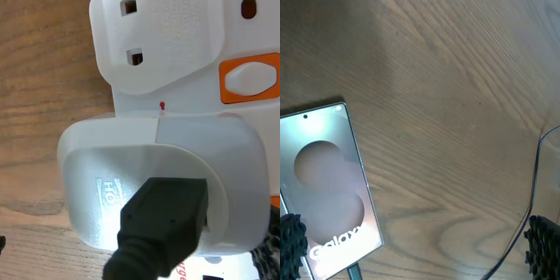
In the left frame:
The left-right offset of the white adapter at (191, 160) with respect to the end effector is 2 cm right.
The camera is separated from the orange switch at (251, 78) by 9 cm.
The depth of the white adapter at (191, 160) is 7 cm.
